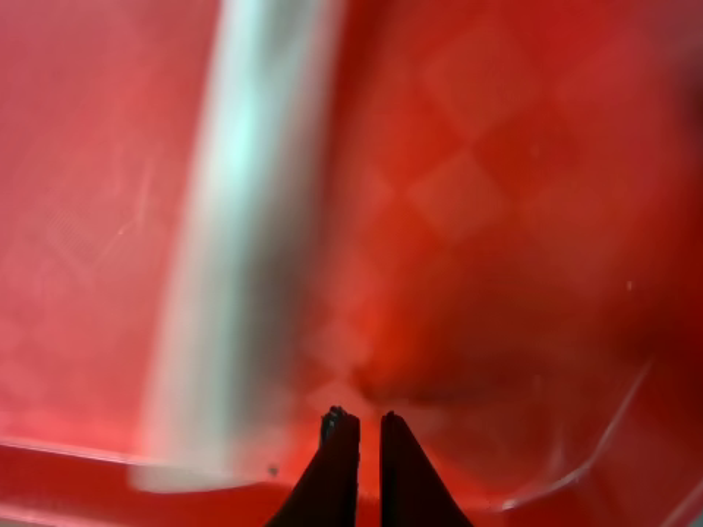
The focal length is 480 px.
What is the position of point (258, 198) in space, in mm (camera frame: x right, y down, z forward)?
(-16, -11, 82)

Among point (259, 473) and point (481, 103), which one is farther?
point (259, 473)

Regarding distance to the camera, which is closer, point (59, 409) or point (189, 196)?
point (189, 196)

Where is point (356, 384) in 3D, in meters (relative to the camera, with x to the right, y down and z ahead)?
(0.001, 0.026, 0.101)

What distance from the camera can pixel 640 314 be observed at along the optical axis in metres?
0.082

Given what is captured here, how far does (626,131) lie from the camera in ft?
0.216

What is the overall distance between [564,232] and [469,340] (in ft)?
0.091

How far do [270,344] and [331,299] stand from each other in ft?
0.061

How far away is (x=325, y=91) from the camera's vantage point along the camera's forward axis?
0.070m

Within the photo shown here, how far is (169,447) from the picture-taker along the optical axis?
125 millimetres

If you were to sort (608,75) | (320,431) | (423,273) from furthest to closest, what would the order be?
1. (320,431)
2. (423,273)
3. (608,75)

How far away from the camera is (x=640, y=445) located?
96mm

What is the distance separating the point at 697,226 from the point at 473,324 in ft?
0.129

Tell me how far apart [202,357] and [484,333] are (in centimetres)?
6.0

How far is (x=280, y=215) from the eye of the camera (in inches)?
3.24

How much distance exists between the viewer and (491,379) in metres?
0.095

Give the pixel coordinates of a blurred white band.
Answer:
[242, 251]

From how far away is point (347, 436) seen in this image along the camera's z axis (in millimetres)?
80
